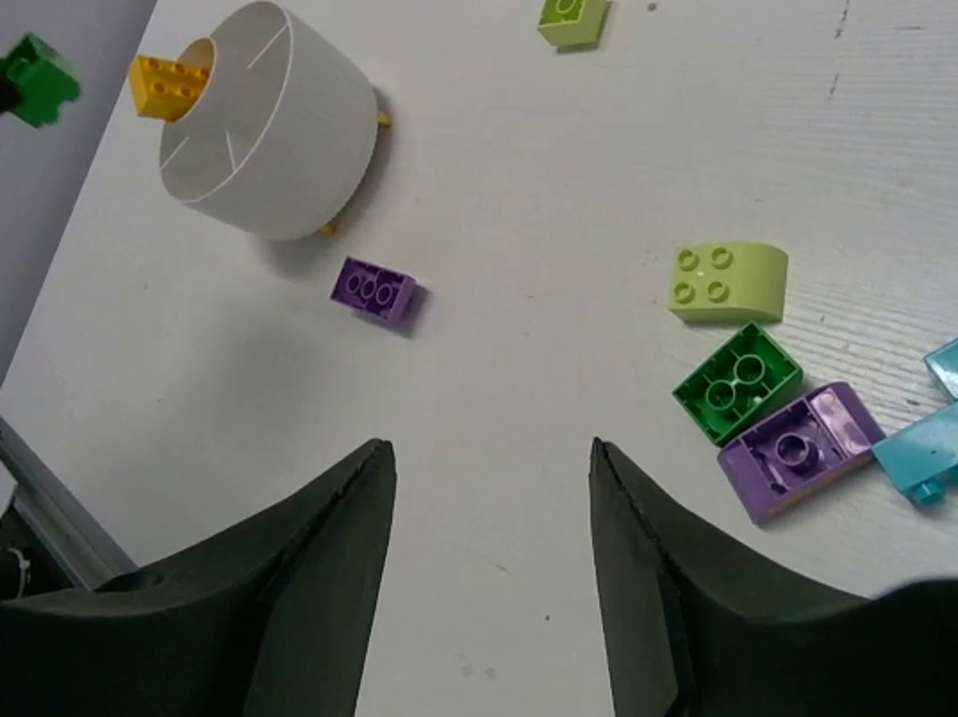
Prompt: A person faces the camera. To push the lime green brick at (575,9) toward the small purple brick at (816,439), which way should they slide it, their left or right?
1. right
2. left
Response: 2

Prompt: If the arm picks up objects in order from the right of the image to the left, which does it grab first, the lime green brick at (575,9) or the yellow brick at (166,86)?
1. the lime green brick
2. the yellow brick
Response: 1

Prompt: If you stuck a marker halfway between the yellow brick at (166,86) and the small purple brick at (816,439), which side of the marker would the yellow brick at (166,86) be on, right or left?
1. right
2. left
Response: 2

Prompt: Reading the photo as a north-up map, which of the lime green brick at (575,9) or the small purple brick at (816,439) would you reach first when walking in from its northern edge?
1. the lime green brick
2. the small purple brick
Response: 1

